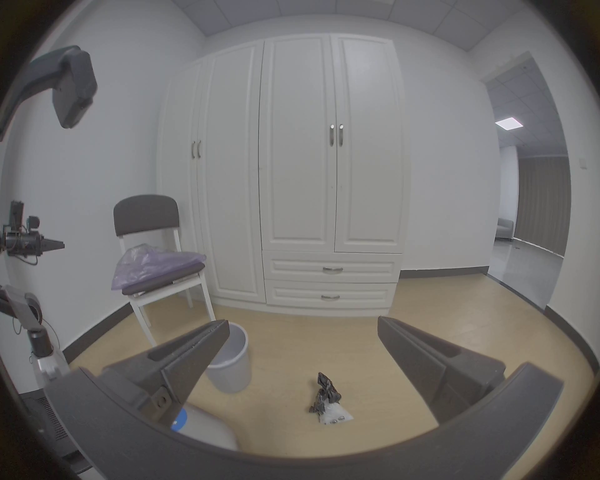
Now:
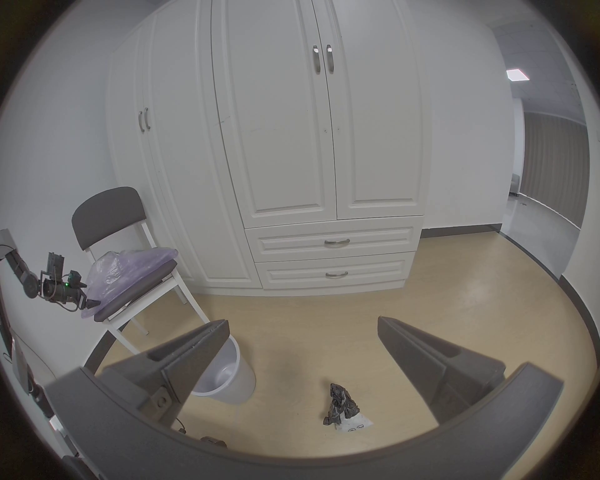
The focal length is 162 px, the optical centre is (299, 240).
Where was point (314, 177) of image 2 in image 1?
[320, 218]
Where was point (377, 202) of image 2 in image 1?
[365, 241]
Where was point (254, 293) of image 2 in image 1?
[257, 307]
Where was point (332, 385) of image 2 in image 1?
[319, 375]
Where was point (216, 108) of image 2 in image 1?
[257, 157]
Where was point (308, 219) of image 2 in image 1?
[312, 249]
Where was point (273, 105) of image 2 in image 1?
[298, 163]
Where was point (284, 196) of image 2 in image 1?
[297, 229]
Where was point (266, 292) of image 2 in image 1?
[268, 307]
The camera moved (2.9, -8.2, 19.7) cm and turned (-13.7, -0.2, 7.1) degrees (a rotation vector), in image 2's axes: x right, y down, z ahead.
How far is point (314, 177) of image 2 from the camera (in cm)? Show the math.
Match in image 1: (320, 218)
Lens distortion: small
Without the rotation = (320, 218) rotated by (13.7, 0.2, -7.1) degrees = (316, 174)
Shift in y = 174 − 177 = -3 px, too small to triangulate
Estimated depth ≈ 57.1 cm
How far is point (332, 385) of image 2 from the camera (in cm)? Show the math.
Match in image 1: (319, 375)
Lens distortion: too large to triangulate
Estimated depth ≈ 35.9 cm
